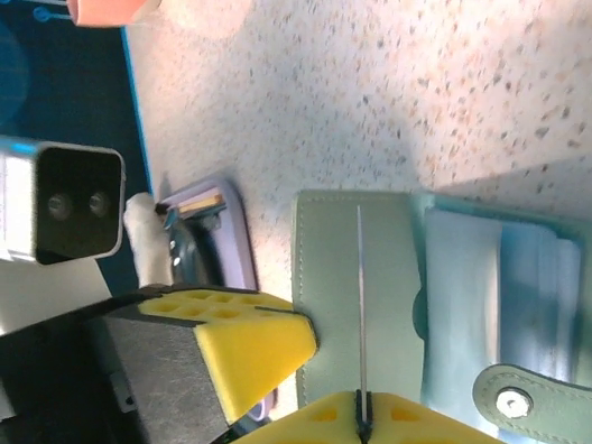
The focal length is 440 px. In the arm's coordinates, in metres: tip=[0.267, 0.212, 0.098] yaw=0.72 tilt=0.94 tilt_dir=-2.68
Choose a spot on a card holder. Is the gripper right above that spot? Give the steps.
Card holder: pixel (326, 284)
Going straight down, the gripper lands at: (542, 334)
Error right in the image ≈ -0.062 m
Error up in the image ≈ 0.009 m
Image right, in the arm's axes = (cos(yaw), sin(yaw)) = (cos(0.72), sin(0.72)) = (0.752, 0.659)
Image up, in the arm's axes = (-sin(yaw), cos(yaw)) = (-0.659, 0.752)
Move = error right × image right + error up × image up = -0.062 × (0.752, 0.659) + 0.009 × (-0.659, 0.752) = (-0.053, -0.034) m
New position = tip + move = (0.267, 0.212) + (-0.053, -0.034) = (0.214, 0.178) m
Length of the move = √((-0.053)² + (-0.034)²) = 0.063 m
Lined up (within 0.02 m)? 0.063 ≥ 0.02, so no
